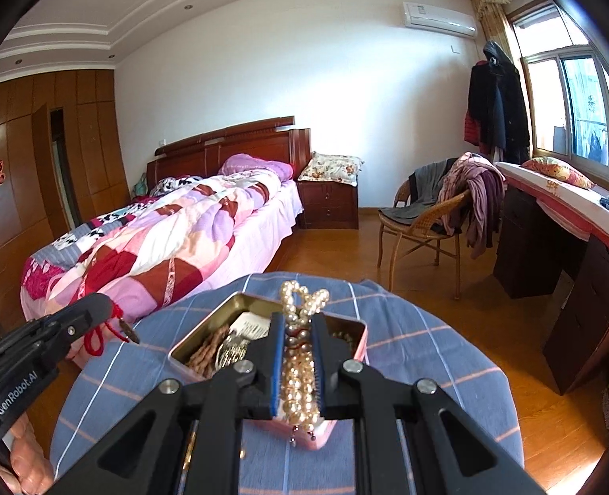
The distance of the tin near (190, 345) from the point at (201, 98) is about 2.9 meters.
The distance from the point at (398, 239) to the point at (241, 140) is 1.9 meters.
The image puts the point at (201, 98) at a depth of 2.2 meters.
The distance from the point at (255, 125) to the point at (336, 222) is 1.3 meters.
